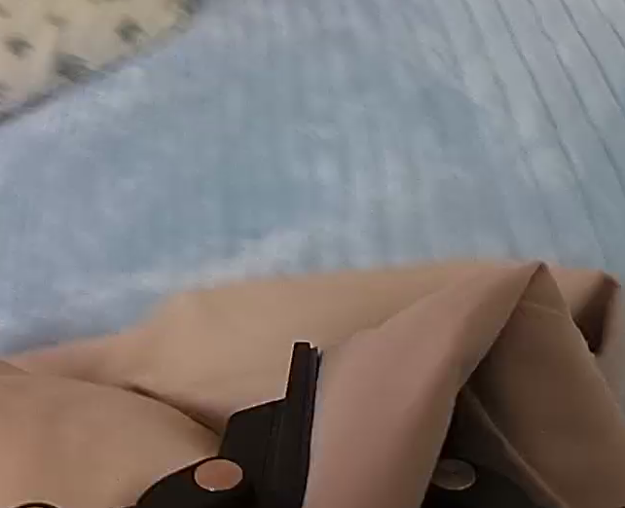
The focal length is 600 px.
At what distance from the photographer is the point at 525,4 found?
0.297 m

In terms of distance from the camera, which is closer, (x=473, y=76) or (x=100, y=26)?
(x=473, y=76)

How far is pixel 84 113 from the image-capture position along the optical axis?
0.443 m

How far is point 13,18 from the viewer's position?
0.407 metres

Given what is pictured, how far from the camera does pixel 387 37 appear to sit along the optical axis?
330mm

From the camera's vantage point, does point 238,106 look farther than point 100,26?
No

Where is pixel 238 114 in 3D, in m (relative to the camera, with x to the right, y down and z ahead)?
(-0.046, -0.084, 0.358)

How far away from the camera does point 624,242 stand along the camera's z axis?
0.211 metres

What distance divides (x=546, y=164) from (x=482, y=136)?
37 mm

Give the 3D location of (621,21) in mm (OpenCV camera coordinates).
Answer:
(159, -117, 263)

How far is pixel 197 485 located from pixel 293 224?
22.8 centimetres

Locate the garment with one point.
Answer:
(27, 432)

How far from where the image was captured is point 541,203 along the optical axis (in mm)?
243

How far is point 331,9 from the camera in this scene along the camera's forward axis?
36.3 centimetres

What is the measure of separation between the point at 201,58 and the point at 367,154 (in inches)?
6.65

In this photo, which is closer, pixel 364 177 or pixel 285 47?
pixel 364 177

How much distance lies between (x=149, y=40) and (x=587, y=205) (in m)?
0.349

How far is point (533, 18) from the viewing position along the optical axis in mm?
290
